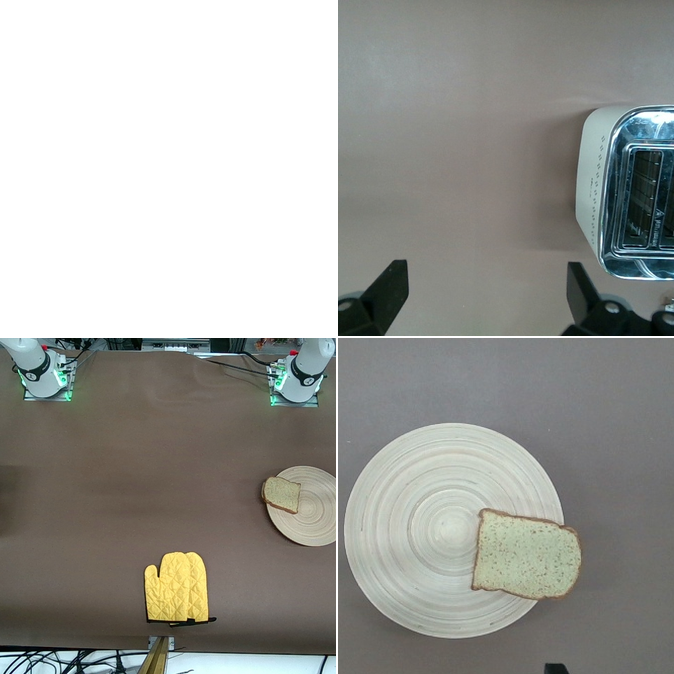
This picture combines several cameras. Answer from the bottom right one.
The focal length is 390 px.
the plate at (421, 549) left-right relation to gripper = left
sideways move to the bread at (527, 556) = right 4 inches
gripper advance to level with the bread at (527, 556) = 14 inches
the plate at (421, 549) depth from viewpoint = 22 inches
